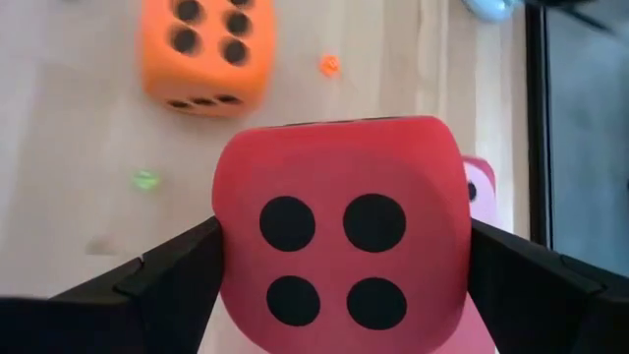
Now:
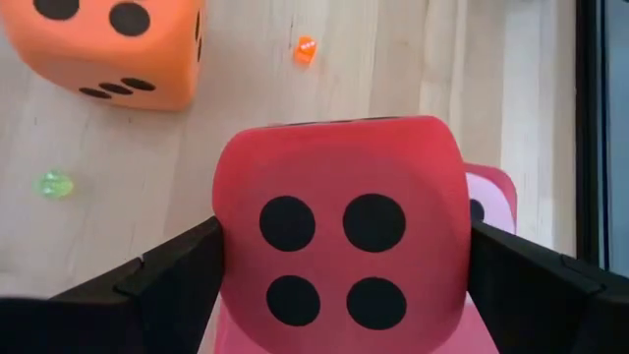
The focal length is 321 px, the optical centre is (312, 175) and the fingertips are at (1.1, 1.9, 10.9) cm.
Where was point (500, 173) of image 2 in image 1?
[484, 161]
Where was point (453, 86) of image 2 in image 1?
[440, 91]
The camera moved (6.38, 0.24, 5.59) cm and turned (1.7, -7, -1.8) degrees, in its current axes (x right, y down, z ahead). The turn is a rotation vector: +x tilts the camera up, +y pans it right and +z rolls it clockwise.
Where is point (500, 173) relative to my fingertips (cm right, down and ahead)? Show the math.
In image 1: (484, 161)
Lens distortion: small
Without the rotation = (484, 161) rotated by (-1.7, 7, 1.8) degrees = (538, 176)
Disparity in x = 538 − 500 = 38 px
Pixels from centre = 538 − 312 = 226 px
Depth = (focal length × move right − pixels from centre × move ahead) ÷ disparity = (321 × 6.38 − 226 × 5.59) ÷ 38 = (2047.98 − 1263.34) ÷ 38 = 784.64 ÷ 38 = 20.6 cm
Right of the camera = (x − centre x) × depth ÷ focal length = (500 − 312) × 20.6 ÷ 321 = 12.1 cm
Down from the camera = (y − centre y) × depth ÷ focal length = (173 − 175) × 20.6 ÷ 321 = -0.1 cm
Offset = (right, down, depth) − fingertips = (12.1, -0.1, 20.6) − (1.1, 1.9, 10.9) = (11.0, -2.0, 9.7) cm
Between the fingers? no
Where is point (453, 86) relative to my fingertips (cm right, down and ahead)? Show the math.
In image 1: (440, 91)
Lens distortion: small
Without the rotation = (440, 91) rotated by (-1.7, 7, 1.8) degrees = (489, 101)
Disparity in x = 489 − 453 = 36 px
Pixels from centre = 489 − 312 = 177 px
Depth = (focal length × move right − pixels from centre × move ahead) ÷ disparity = (321 × 6.38 − 177 × 5.59) ÷ 36 = (2047.98 − 989.43) ÷ 36 = 1058.55 ÷ 36 = 29.4 cm
Right of the camera = (x − centre x) × depth ÷ focal length = (453 − 312) × 29.4 ÷ 321 = 12.9 cm
Down from the camera = (y − centre y) × depth ÷ focal length = (86 − 175) × 29.4 ÷ 321 = -8.2 cm
Offset = (right, down, depth) − fingertips = (12.9, -8.2, 29.4) − (1.1, 1.9, 10.9) = (11.8, -10.1, 18.5) cm
Between the fingers? no
